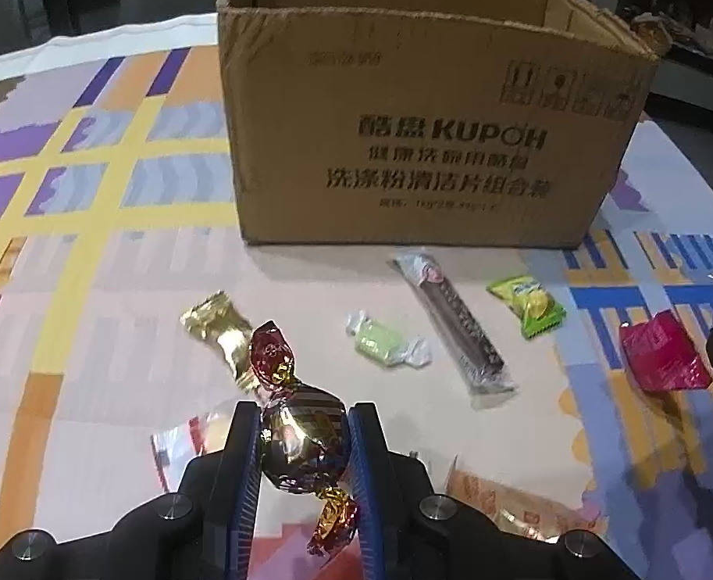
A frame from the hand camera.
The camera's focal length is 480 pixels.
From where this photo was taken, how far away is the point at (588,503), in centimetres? Somewhere near 20.4 centimetres.
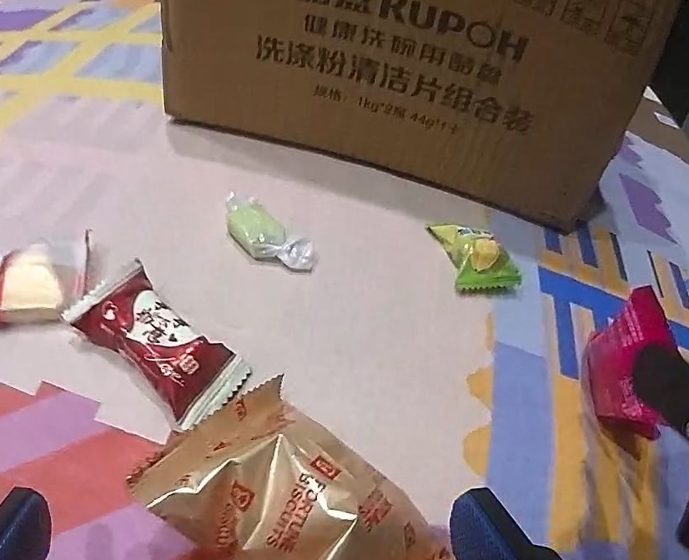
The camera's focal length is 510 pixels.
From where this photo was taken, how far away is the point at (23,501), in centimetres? Somewhere near 8.3 centimetres.
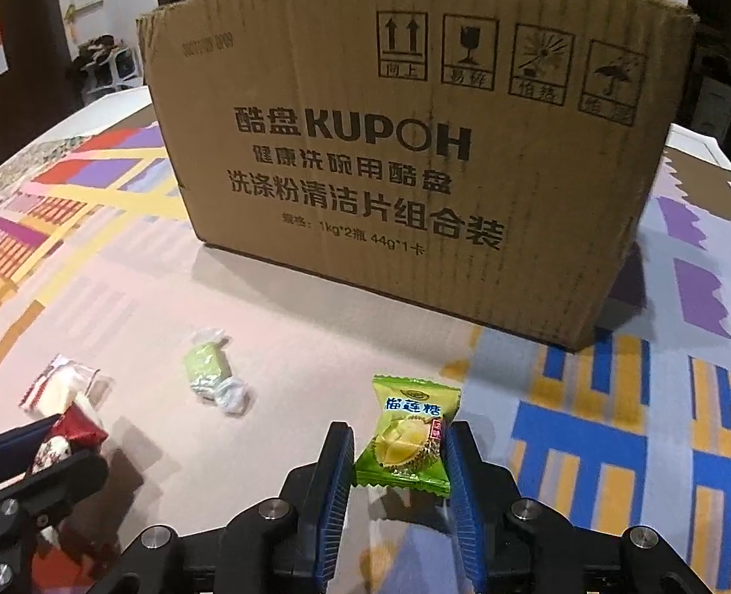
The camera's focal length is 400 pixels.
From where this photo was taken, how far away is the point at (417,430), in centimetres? Somewhere near 10.9 centimetres.
